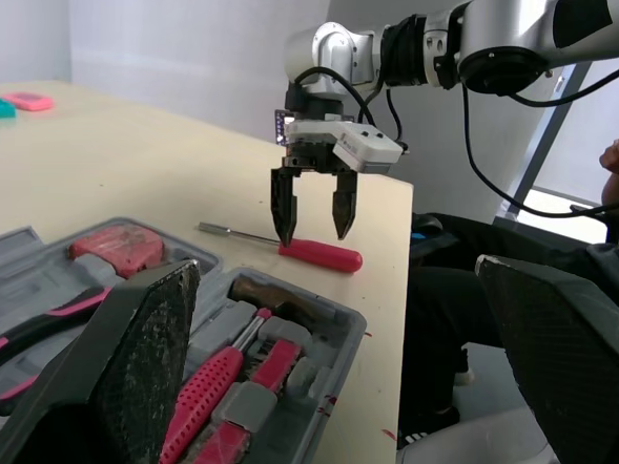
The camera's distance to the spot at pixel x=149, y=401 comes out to 70 mm.
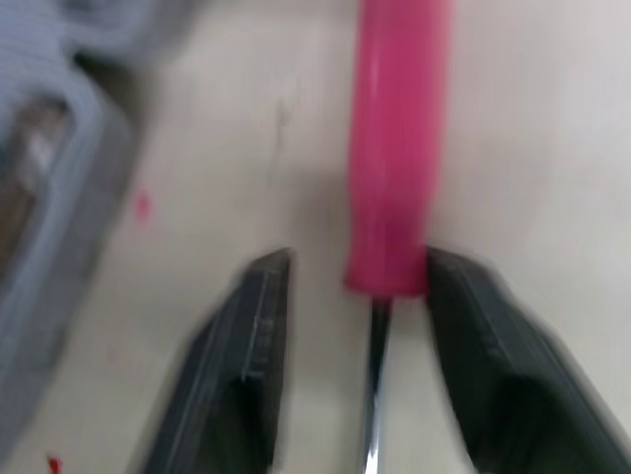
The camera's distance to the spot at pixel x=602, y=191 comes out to 99 mm.
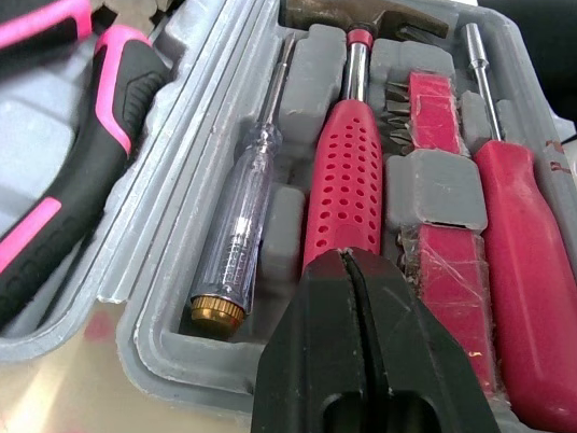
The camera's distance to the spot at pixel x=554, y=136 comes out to 144 mm.
